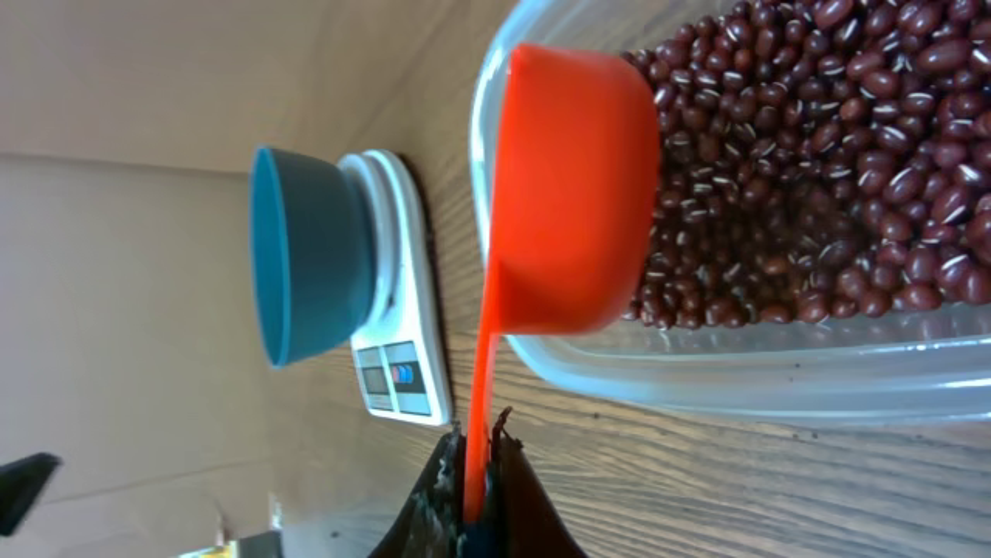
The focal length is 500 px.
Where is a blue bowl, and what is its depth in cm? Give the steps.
Position in the image: (312, 219)
Edges: (312, 158), (312, 355)
Size in pixels = 355 - 158 = 197 px
Actual size ~ 13.8 cm
Distance = focal length * actual size / size in pixels = 500 * 13.8 / 197 = 35.0 cm
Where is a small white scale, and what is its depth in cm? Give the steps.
Position in the image: (397, 349)
Edges: (370, 150), (407, 420)
Size in pixels = sqrt((407 - 370)**2 + (420 - 150)**2) = 273 px
Actual size ~ 21.3 cm
Distance = focal length * actual size / size in pixels = 500 * 21.3 / 273 = 39.0 cm
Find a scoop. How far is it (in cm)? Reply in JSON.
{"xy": [579, 137], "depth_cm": 9.2}
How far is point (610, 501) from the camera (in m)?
0.23
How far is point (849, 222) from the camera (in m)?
0.12
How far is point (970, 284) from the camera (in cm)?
9.9
